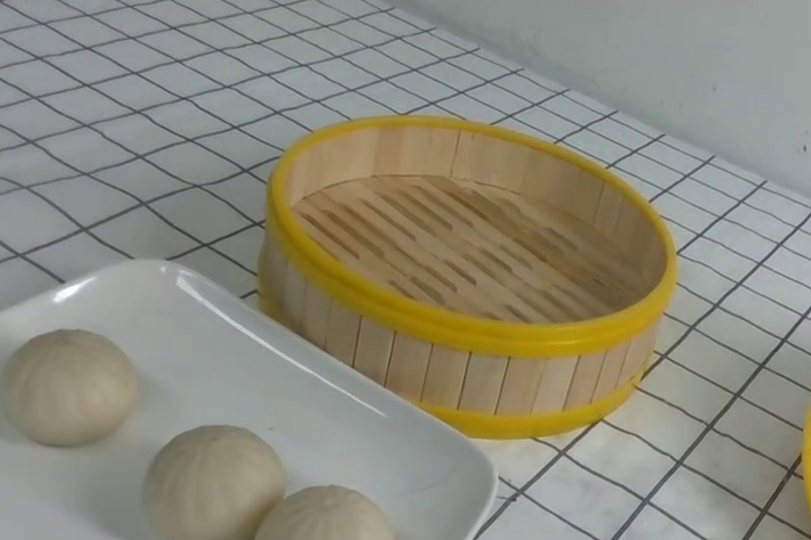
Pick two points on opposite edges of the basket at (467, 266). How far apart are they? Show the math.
Physical size ≈ 22.3 cm
Edges: (284, 155), (644, 365)
Apparent size = √((644 - 284)² + (365 - 155)²) = 417 px
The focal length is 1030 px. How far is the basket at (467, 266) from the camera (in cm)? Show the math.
Depth = focal length × physical size / apparent size = 1030 × 22.3 / 417 = 55.1 cm
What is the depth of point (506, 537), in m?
0.45
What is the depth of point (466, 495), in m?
0.45
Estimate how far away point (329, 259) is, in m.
0.49
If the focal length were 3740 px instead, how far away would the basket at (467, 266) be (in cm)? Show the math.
Depth = focal length × physical size / apparent size = 3740 × 22.3 / 417 = 200.0 cm
